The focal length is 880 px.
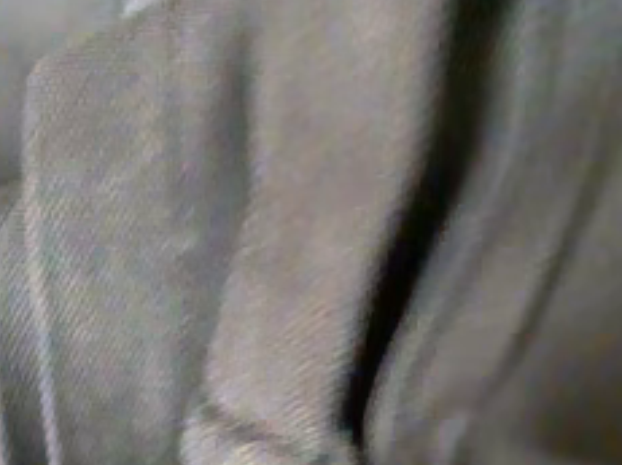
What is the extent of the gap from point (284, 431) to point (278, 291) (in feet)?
0.056

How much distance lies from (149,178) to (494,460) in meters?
0.060

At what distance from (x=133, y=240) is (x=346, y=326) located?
0.113 ft

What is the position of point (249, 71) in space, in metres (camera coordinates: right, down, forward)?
(-0.008, -0.020, 0.113)

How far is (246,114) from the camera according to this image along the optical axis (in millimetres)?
114

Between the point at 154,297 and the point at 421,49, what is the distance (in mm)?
50

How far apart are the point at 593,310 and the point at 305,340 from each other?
1.49 inches

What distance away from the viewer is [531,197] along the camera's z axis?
0.109m

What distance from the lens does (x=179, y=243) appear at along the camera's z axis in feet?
0.387

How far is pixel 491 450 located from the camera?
4.58 inches

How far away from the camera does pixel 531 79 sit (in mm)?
106

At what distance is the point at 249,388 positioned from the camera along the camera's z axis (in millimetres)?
107

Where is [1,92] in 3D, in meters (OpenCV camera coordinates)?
(-0.056, -0.025, 0.163)

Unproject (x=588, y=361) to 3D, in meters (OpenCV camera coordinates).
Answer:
(0.036, 0.017, 0.112)

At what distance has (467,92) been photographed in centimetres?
10.5

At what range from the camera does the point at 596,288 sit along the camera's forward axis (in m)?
0.111

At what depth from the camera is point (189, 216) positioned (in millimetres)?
117
